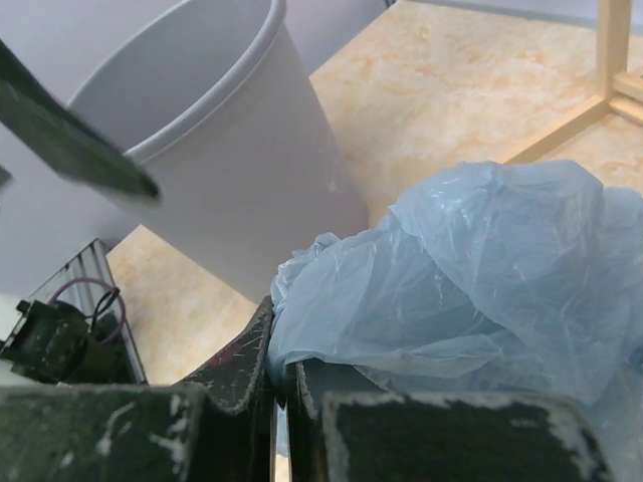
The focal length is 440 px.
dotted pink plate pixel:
dotted pink plate not found
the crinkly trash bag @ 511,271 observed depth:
111 millimetres
